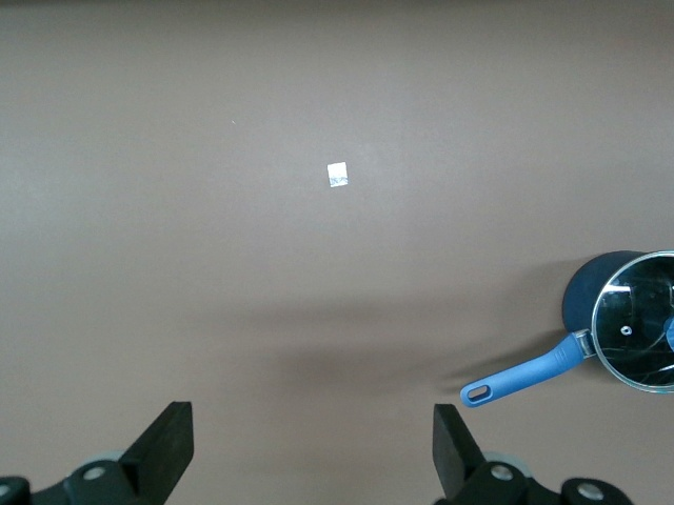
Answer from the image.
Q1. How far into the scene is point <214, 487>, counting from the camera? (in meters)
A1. About 0.603 m.

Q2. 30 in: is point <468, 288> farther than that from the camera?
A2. no

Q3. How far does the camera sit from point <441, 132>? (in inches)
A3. I'd say 21.7 in.

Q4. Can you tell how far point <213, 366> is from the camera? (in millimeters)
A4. Approximately 588 mm.

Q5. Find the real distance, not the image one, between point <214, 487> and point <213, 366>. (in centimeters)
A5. Roughly 18.6 cm in a straight line.

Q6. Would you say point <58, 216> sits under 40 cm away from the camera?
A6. no

